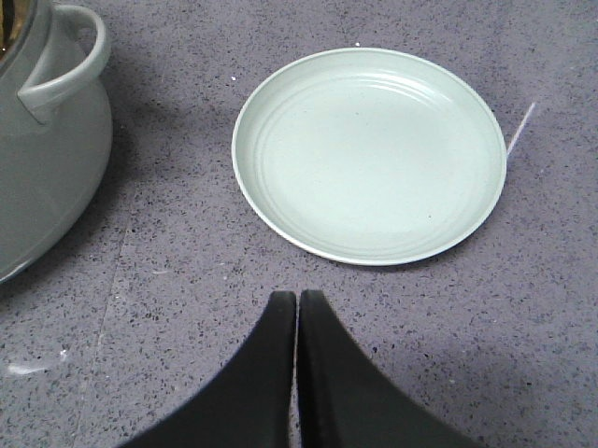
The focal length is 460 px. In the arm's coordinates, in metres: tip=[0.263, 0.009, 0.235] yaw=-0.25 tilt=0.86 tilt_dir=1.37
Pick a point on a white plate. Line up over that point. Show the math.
White plate: at (370, 158)
Spot straight below the gripper: (307, 400)
Gap right in the picture ≈ 0.048 m
Gap up in the picture ≈ 0.174 m
Picture right, in the arm's axes = (cos(yaw), sin(yaw)) = (cos(-0.25), sin(-0.25)) = (0.969, -0.247)
Picture up, in the arm's axes = (-sin(yaw), cos(yaw)) = (0.247, 0.969)
Move = gap right × picture right + gap up × picture up = 0.048 × (0.969, -0.247) + 0.174 × (0.247, 0.969) = (0.089, 0.157) m
Goal = tip + move = (0.263, 0.009) + (0.089, 0.157) = (0.352, 0.166) m
Distance to move = √(0.089² + 0.157²) = 0.180 m
Already lined up (within 0.02 m)? 0.180 ≥ 0.02, so no
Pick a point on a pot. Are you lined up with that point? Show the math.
Pot: at (54, 107)
Spot straight below the gripper: (307, 400)
Gap right in the picture ≈ -0.139 m
Gap up in the picture ≈ 0.141 m
Picture right, in the arm's axes = (cos(yaw), sin(yaw)) = (cos(-0.25), sin(-0.25)) = (0.969, -0.247)
Picture up, in the arm's axes = (-sin(yaw), cos(yaw)) = (0.247, 0.969)
Move = gap right × picture right + gap up × picture up = -0.139 × (0.969, -0.247) + 0.141 × (0.247, 0.969) = (-0.100, 0.171) m
Goal = tip + move = (0.263, 0.009) + (-0.100, 0.171) = (0.163, 0.180) m
Distance to move = √((-0.100)² + 0.171²) = 0.198 m
Lined up (within 0.02 m)? 0.198 ≥ 0.02, so no
